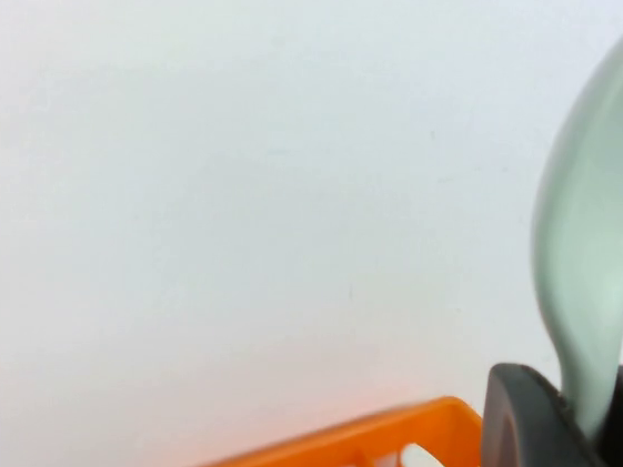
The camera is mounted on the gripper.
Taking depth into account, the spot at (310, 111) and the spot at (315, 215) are 0.050 m apart.
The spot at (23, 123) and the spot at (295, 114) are 0.106 m apart.
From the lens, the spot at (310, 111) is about 0.286 m away.
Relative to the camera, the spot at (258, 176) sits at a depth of 0.286 m.
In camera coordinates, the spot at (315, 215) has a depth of 0.309 m.
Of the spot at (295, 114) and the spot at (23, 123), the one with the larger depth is the spot at (295, 114).
